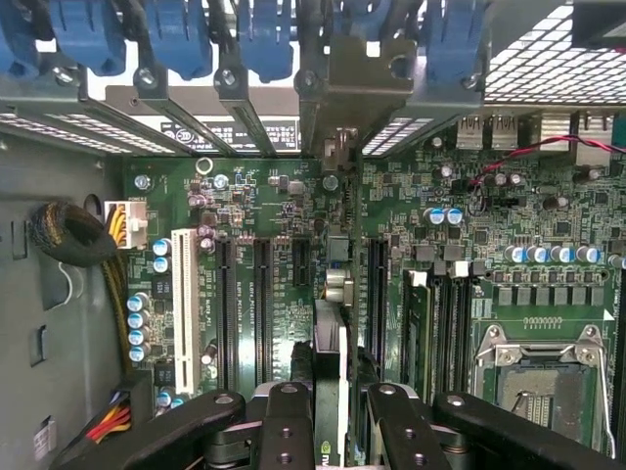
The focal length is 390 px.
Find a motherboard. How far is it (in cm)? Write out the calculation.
Pixel: (487, 289)
Edge pixels: (129, 260), (619, 303)
Apparent size = sqrt((619 - 129)**2 + (303 - 260)**2) = 492 px
Real size ~ 27.4 cm
Depth = focal length * real size / apparent size = 390 * 27.4 / 492 = 21.7 cm
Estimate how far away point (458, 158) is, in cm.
20.6
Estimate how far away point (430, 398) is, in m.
0.216
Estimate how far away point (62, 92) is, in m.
0.095
